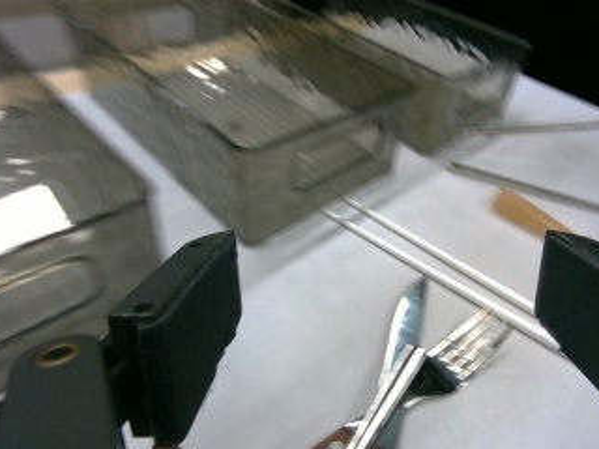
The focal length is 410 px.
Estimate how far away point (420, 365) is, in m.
0.214
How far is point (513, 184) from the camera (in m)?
0.358
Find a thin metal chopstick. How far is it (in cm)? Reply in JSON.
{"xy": [461, 169], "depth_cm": 36.4}
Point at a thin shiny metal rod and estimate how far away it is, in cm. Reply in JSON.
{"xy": [491, 285], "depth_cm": 26.6}
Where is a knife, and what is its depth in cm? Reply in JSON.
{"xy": [409, 315], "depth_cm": 23.6}
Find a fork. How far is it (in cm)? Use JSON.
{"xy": [431, 376], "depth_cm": 21.5}
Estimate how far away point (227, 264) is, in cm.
8.8
